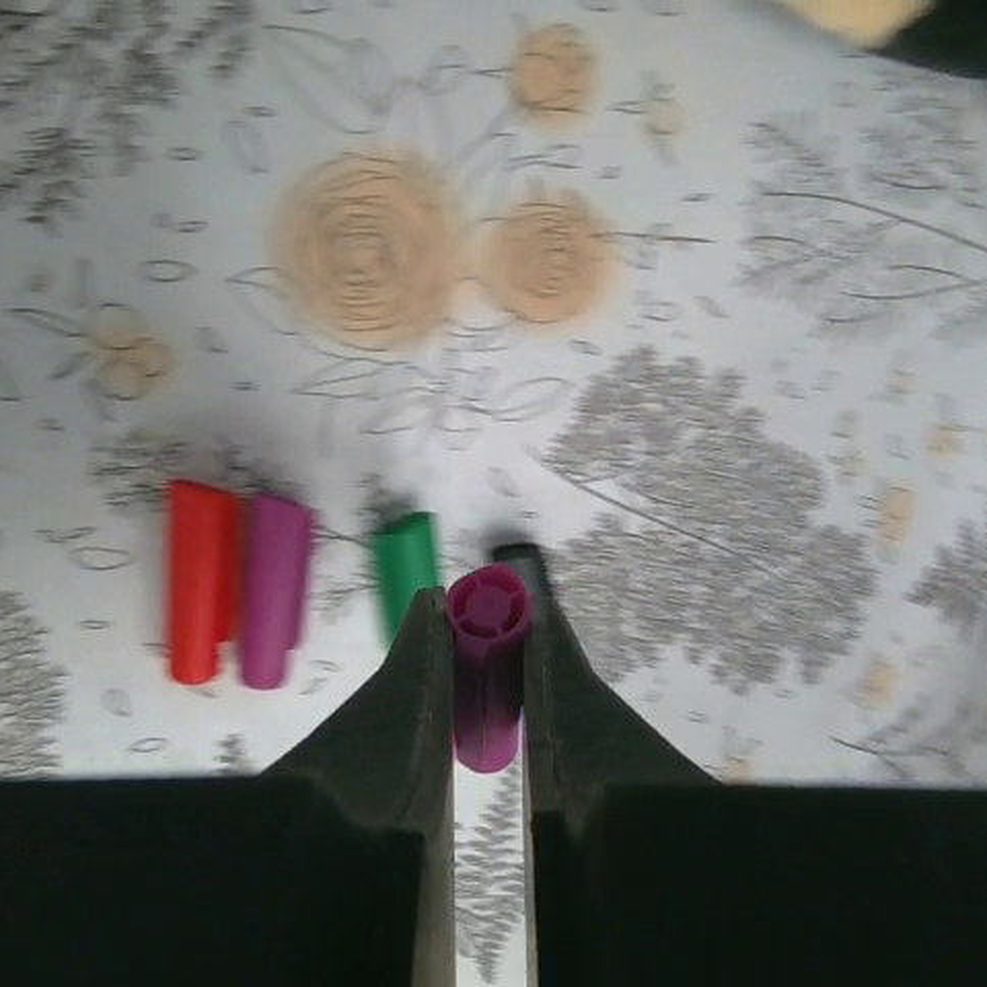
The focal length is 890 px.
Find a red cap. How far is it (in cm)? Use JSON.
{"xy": [202, 504], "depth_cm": 16.9}
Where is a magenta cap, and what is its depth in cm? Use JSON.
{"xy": [280, 523], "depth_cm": 17.5}
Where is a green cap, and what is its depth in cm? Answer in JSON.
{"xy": [395, 566], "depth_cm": 19.4}
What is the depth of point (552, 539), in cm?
21.8
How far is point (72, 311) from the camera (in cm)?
15.9
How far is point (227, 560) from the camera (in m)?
0.174
